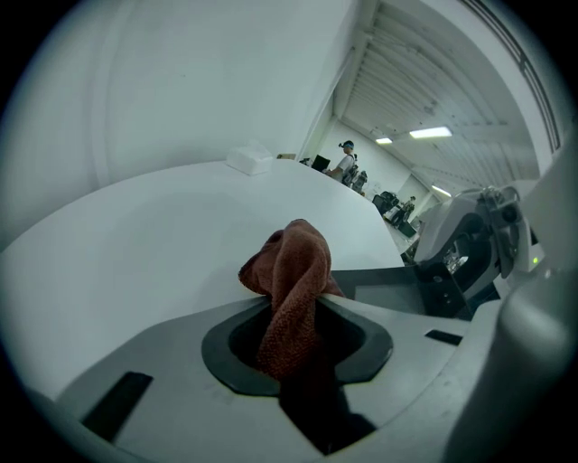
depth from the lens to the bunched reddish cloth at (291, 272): 0.101 meters
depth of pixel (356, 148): 3.860 meters
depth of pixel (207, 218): 0.178 meters
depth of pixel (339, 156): 4.015 meters
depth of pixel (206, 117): 0.289 meters
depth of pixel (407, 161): 3.436 meters
